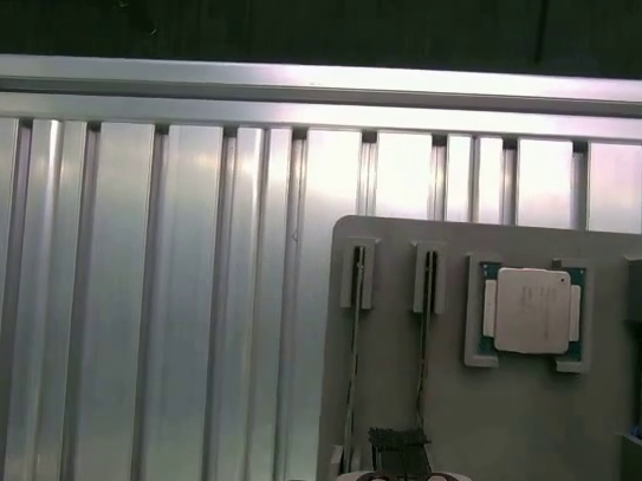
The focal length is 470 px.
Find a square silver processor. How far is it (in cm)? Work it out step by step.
Position in the image: (532, 326)
Edges: (531, 354), (534, 270)
Span in the image = sqrt((534 - 531)^2 + (354 - 270)^2) = 84 px
Physical span: about 4.2 cm
Depth = focal length * physical span / span in the image = 470 * 4.2 / 84 = 23.5 cm
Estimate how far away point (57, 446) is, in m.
0.26
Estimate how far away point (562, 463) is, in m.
0.24
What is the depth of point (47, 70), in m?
0.26
